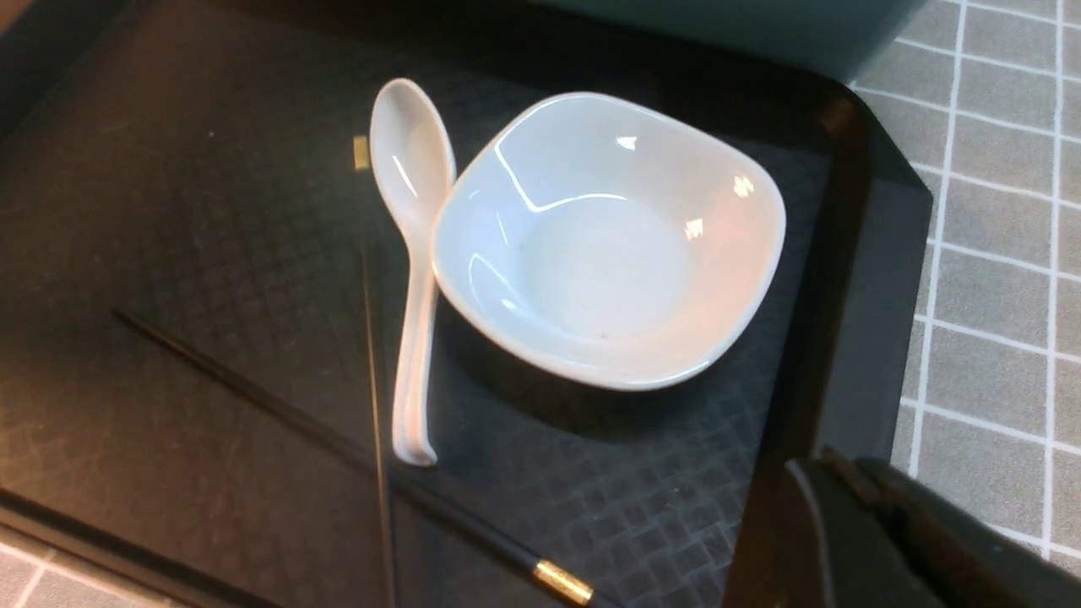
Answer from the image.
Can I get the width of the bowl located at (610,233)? 14.0cm
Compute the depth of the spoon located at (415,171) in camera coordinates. 36.8cm
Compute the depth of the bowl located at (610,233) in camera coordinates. 36.5cm
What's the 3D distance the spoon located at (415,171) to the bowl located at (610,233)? 9.8cm
